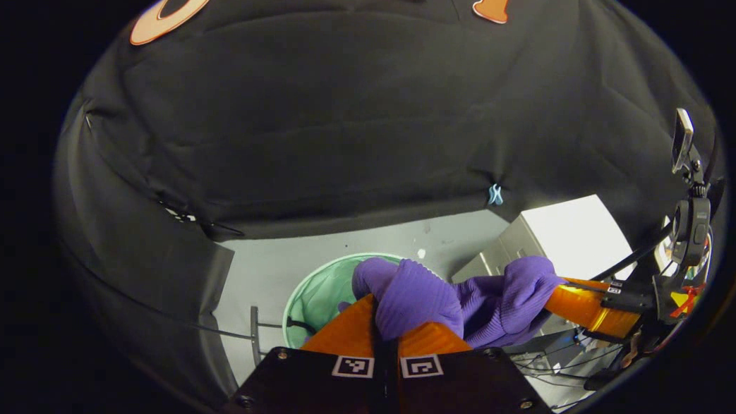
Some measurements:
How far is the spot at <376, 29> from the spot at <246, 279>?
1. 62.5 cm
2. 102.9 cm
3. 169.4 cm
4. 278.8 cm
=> 2.
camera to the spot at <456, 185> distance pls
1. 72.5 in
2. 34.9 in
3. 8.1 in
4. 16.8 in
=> 2.
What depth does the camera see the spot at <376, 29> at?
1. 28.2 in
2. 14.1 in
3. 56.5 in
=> 2.
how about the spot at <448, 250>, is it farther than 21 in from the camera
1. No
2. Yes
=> 2.
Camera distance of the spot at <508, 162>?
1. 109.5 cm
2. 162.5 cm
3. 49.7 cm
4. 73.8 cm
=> 4.
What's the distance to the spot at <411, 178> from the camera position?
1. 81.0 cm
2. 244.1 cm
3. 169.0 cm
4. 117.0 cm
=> 1.
